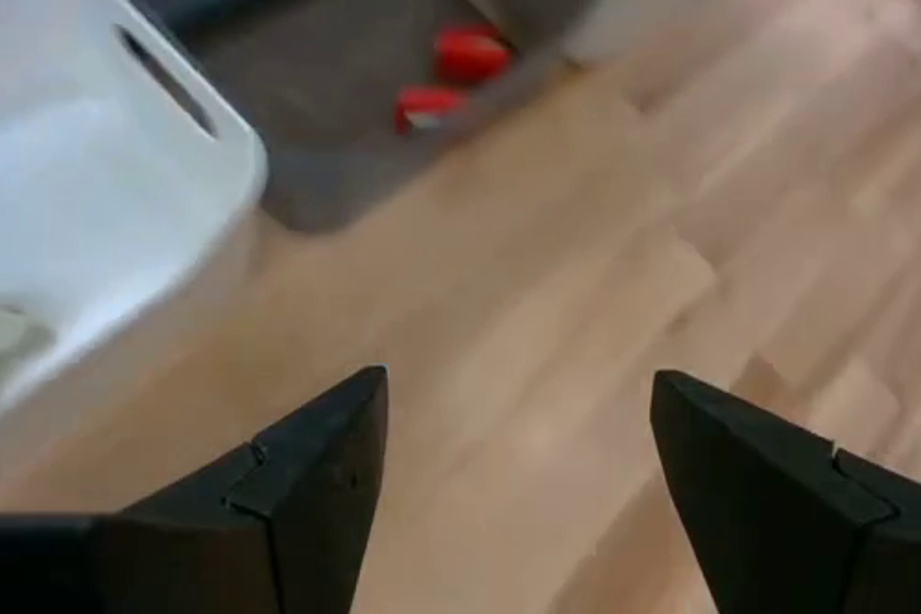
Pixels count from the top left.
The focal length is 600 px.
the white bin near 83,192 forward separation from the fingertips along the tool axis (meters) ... 0.164
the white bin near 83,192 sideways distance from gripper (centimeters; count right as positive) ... -17.9
